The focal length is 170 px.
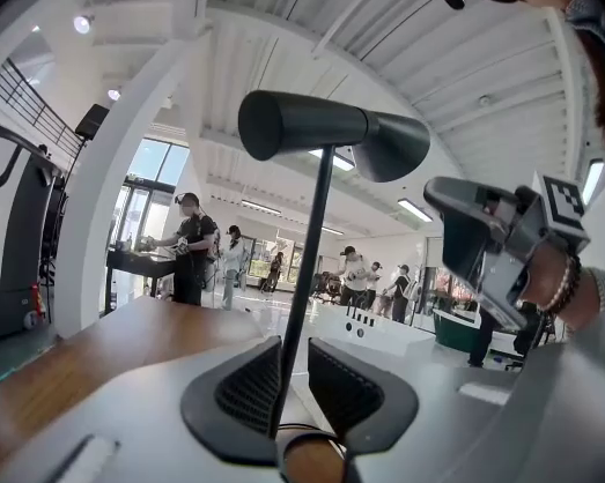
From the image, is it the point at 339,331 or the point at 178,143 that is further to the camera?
the point at 178,143

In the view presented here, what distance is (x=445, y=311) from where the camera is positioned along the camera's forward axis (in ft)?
12.296

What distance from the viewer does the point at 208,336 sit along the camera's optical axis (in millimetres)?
531

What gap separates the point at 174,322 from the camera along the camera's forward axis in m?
0.544

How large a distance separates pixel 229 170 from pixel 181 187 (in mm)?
2996

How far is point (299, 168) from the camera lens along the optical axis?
300.4 centimetres

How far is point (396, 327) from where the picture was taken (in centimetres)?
179.0

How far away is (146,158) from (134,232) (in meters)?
2.873

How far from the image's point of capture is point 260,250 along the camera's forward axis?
6110 millimetres

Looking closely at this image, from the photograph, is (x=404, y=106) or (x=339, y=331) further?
(x=339, y=331)

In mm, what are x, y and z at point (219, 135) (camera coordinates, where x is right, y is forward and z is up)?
(-1308, 2417, 1716)

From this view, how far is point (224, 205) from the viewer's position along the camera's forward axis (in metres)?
5.937

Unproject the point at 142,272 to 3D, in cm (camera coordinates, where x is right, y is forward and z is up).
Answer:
(-131.9, 111.6, -23.4)

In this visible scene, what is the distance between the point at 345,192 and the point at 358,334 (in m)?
2.623

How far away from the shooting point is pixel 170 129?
4689mm

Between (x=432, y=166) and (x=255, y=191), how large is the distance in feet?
13.200

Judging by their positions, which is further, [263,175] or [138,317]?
[263,175]

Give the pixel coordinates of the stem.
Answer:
(302, 297)
